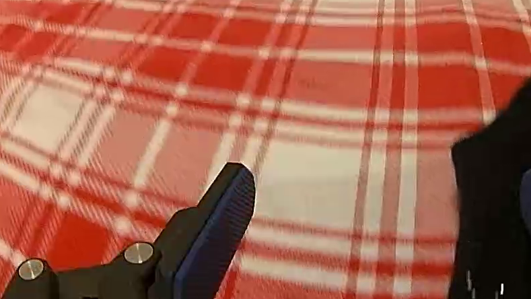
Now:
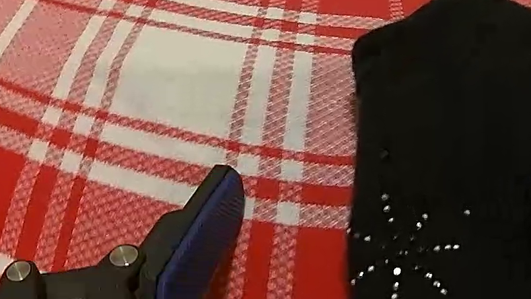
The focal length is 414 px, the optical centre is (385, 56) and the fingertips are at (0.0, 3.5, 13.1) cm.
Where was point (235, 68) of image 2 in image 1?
[353, 172]
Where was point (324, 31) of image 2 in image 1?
[425, 129]
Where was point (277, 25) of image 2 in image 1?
[385, 128]
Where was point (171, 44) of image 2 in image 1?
[297, 154]
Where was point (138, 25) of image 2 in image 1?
[266, 139]
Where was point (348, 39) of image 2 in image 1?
[447, 135]
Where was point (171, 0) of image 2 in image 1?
[291, 111]
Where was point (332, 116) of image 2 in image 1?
[436, 207]
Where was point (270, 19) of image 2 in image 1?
[378, 122]
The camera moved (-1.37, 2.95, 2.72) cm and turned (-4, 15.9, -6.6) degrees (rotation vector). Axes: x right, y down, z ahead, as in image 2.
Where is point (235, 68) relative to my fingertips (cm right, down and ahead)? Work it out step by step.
Match in image 1: (353, 172)
Lens distortion: small
Without the rotation = (353, 172) rotated by (4, -15.9, 6.6) degrees = (221, 136)
Parallax in y = 136 - 68 = 68 px
Pixels from centre = 136 - 56 = 80 px
Depth = (focal length × move down - pixels from centre × move ahead) / parallax = (414 × 2.95 - 80 × 2.72) / 68 = (1221.3 - 217.6) / 68 = 1003.7 / 68 = 14.8 cm
Right of the camera ≈ -5.6 cm
Down from the camera ≈ 0.4 cm
From the fingertips = (right, down, depth) - fingertips = (-5.6, 0.4, 14.8) - (0.0, 3.5, 13.1) = (-5.6, -3.1, 1.7) cm
Is that point where the fingertips would close? no
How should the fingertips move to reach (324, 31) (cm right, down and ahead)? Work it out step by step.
Match in image 1: (425, 129)
Lens distortion: small
Without the rotation = (425, 129) rotated by (4, -15.9, 6.6) degrees = (302, 98)
Parallax in y = 98 - 31 = 67 px
Pixels from centre = 98 - 56 = 42 px
Depth = (focal length × move down - pixels from centre × move ahead) / parallax = (414 × 2.95 - 42 × 2.72) / 67 = (1221.3 - 114.24) / 67 = 1107.06 / 67 = 16.5 cm
Right of the camera = (x - centre x) × depth / focal length = (324 - 385) × 16.5 / 414 = -2.4 cm
Down from the camera = (y - centre y) × depth / focal length = (31 - 56) × 16.5 / 414 = -1.0 cm
From the fingertips = (right, down, depth) - fingertips = (-2.4, -1.0, 16.5) - (0.0, 3.5, 13.1) = (-2.4, -4.5, 3.4) cm
Is that point where the fingertips would close? no
